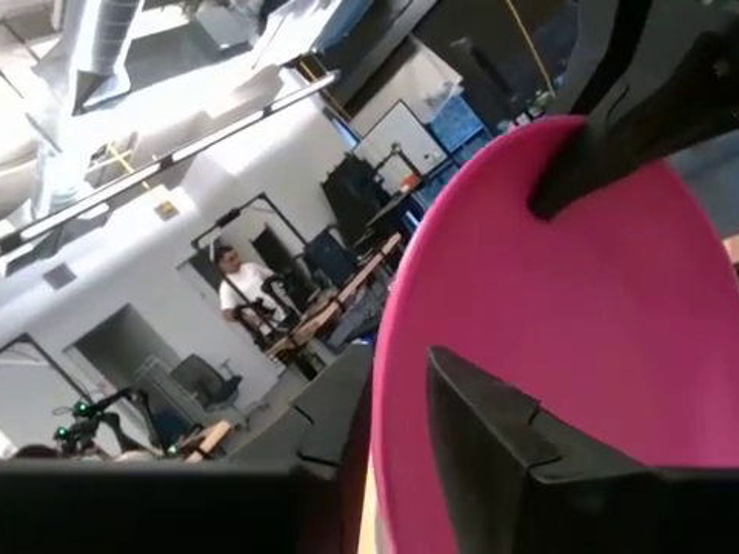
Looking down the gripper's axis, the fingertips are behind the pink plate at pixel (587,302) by 3.6in.
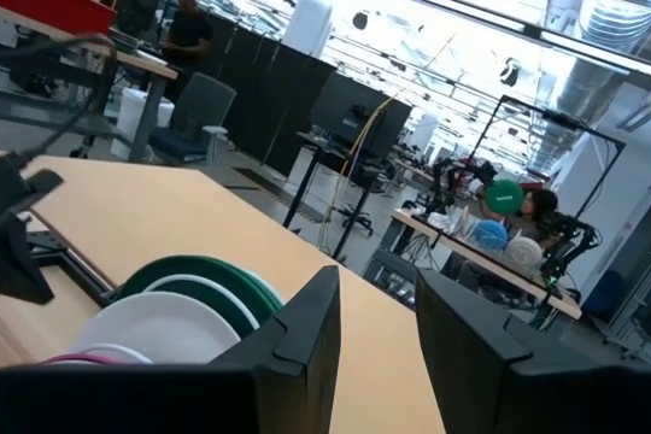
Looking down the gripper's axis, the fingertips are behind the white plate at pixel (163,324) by 9.1in.
